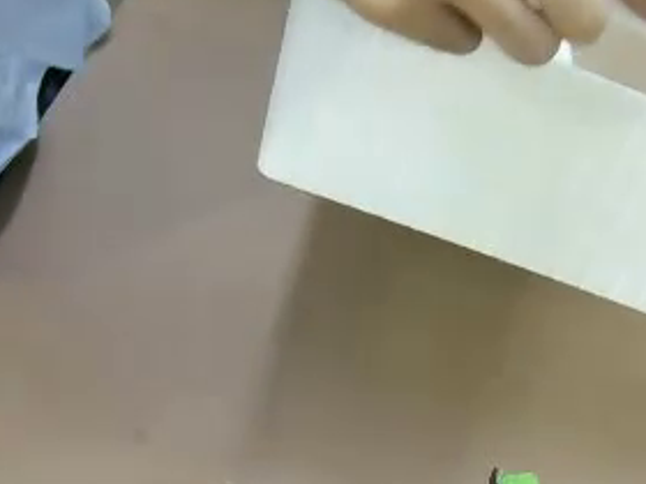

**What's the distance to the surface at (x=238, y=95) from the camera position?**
675 mm

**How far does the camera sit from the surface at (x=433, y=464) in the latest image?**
480 mm

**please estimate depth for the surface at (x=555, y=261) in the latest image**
370 mm

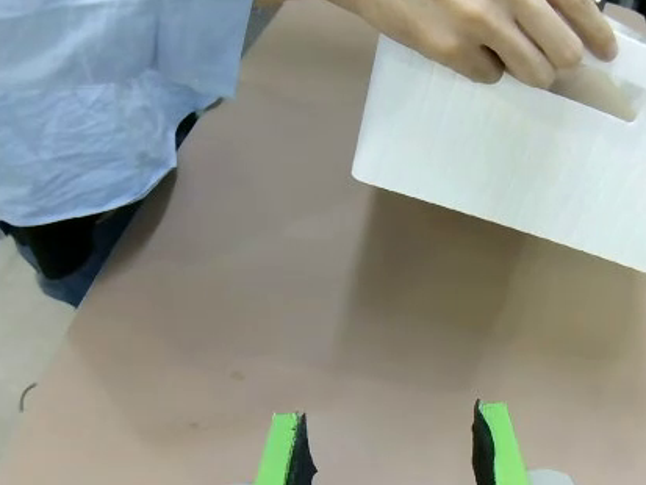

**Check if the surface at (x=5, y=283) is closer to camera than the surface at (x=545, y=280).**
no

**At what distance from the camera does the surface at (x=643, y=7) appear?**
1794 mm

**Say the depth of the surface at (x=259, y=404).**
478 mm

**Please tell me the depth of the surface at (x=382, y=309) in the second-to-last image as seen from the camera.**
548 mm

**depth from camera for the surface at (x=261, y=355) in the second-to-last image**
527 mm

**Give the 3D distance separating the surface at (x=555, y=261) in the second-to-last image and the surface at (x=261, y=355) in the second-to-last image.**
223 mm

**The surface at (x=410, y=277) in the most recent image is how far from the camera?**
551 mm

